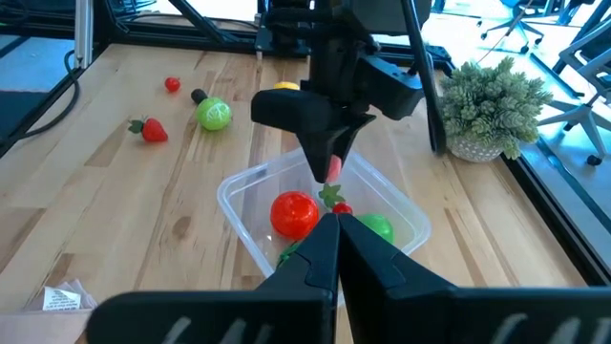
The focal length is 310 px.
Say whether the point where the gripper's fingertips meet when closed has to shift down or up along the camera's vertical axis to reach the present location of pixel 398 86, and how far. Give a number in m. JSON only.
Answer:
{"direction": "up", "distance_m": 0.094}

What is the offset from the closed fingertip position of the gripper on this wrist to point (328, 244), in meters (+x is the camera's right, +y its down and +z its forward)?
(-0.006, 0.000, -0.031)

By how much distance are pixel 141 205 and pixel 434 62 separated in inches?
27.06

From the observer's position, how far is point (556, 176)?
219.9 centimetres

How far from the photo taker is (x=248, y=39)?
0.68 m

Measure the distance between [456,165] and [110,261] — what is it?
48.7cm

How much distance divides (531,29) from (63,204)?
15.837 ft

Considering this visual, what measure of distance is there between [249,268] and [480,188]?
35.5 centimetres

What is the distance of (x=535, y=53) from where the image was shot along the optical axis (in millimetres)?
3533

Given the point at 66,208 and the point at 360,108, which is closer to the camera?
the point at 360,108

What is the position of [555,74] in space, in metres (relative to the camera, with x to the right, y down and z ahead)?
(2.700, -1.088, 3.382)

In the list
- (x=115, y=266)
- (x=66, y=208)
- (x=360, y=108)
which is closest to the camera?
(x=360, y=108)

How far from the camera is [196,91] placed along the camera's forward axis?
0.52 metres

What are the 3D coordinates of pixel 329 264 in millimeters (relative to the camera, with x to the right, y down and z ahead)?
(4, 20, 68)

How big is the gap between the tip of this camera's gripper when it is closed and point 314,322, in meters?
0.07

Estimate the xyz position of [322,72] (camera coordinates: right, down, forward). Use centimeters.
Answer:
(0.9, -8.8, 27.1)

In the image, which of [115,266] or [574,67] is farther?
[574,67]

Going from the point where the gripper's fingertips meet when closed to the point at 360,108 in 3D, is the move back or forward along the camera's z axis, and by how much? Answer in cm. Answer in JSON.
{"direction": "forward", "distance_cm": 17.5}

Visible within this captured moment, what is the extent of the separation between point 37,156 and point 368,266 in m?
0.51

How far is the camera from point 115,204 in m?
0.37

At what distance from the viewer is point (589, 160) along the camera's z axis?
7.793 ft

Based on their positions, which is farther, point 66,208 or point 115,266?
point 66,208

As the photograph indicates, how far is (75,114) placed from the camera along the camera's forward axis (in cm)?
47.3

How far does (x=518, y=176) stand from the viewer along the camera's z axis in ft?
1.59

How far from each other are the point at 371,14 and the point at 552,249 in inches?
15.12

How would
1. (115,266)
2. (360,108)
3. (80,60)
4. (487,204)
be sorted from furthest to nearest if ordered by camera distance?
(80,60), (487,204), (115,266), (360,108)

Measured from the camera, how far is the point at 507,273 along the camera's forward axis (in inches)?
14.41
